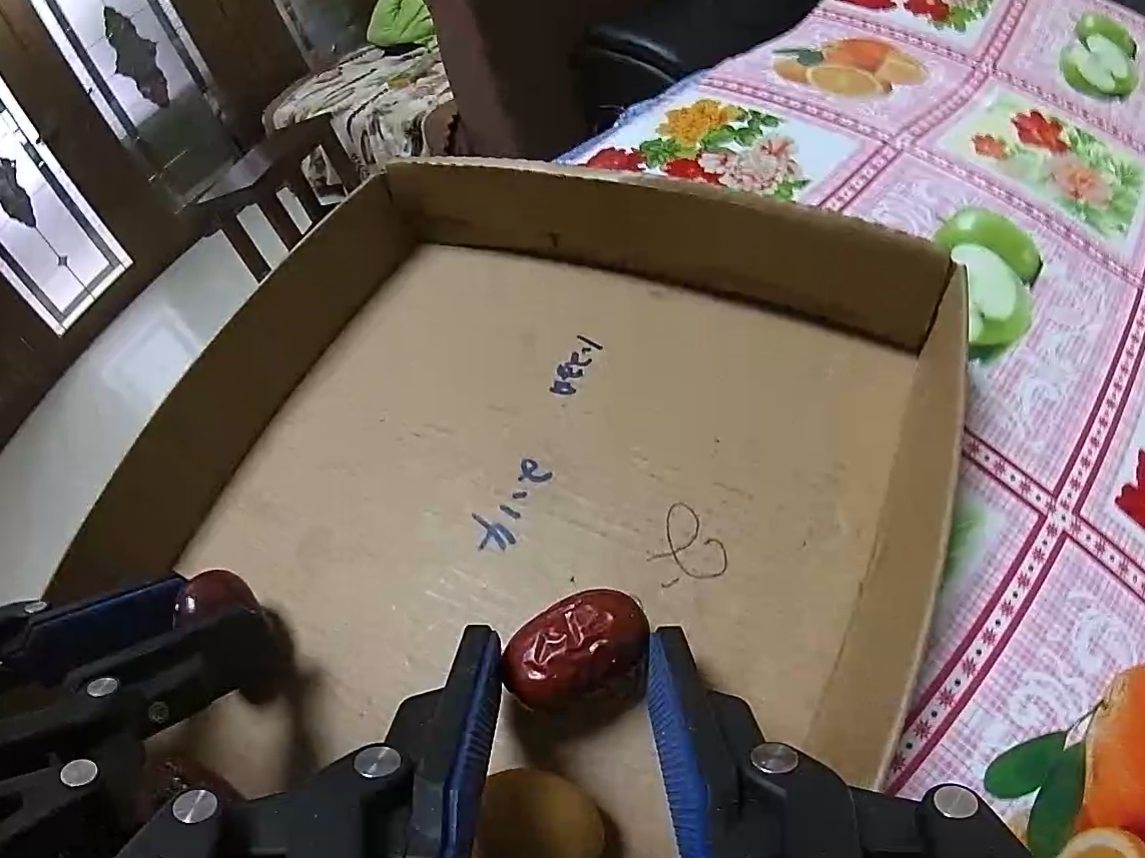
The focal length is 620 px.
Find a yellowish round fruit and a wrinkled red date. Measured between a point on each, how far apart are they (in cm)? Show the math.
Yellowish round fruit: at (542, 833), depth ≈ 9.8 cm
Wrinkled red date: at (577, 648), depth ≈ 11.7 cm
Gap across the image ≈ 3.2 cm
Depth gap = 11.7 − 9.8 = 1.9 cm
Total distance = √(gap across the image² + depth gap²) = √(3.2² + 1.9²) = 3.7 cm
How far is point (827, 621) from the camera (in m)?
0.129
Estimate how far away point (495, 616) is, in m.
0.145
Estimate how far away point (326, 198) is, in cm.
182.1
